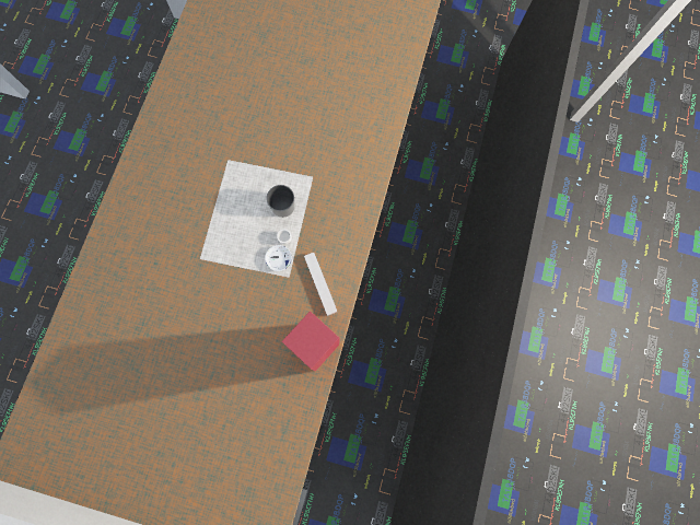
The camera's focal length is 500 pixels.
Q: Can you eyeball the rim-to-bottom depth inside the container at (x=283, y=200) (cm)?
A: 5
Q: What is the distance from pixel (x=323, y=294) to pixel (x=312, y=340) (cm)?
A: 22
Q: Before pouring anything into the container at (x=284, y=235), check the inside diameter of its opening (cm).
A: 3
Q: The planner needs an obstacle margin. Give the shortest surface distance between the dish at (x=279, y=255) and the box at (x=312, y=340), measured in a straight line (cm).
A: 14
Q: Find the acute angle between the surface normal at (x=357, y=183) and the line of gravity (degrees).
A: 0
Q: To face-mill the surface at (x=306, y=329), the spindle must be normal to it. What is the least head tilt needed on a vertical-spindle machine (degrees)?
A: 0
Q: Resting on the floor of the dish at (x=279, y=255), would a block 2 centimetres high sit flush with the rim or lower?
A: No.
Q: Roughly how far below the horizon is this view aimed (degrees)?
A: 77
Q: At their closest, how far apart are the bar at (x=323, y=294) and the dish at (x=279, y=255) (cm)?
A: 3
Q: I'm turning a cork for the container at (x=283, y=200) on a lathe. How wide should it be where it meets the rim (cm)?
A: 6
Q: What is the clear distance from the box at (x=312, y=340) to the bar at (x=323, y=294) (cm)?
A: 3
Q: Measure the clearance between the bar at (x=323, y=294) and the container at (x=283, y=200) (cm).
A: 11
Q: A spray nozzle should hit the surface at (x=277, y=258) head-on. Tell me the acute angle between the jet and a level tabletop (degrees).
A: 90
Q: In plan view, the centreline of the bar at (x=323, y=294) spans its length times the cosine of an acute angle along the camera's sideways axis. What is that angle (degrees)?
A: 68
